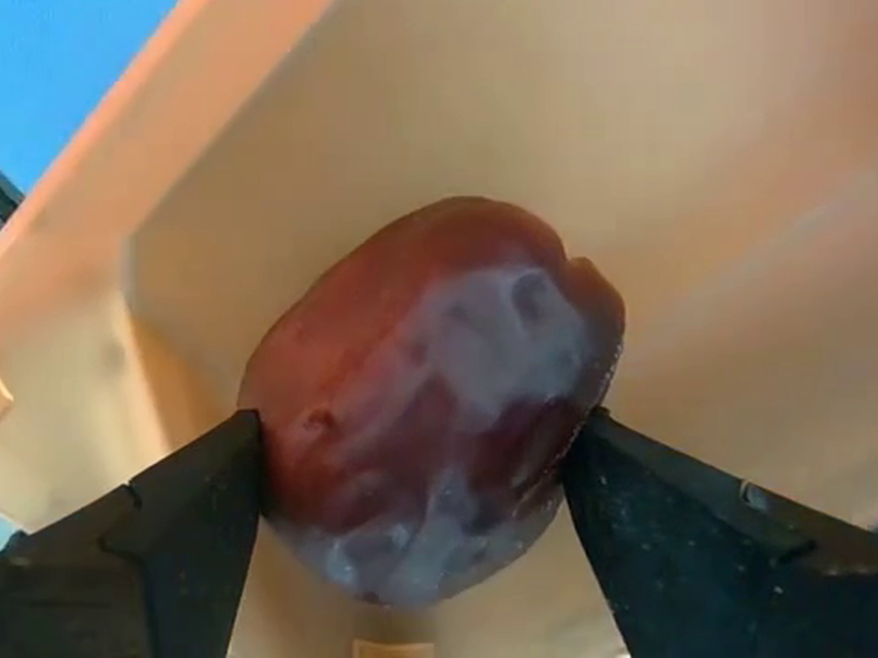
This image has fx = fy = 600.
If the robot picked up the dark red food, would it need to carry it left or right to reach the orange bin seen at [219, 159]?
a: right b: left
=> b
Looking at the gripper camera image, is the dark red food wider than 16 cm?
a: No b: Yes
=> a
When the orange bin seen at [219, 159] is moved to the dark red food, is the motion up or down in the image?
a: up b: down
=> b
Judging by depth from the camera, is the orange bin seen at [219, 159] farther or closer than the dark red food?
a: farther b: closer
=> a
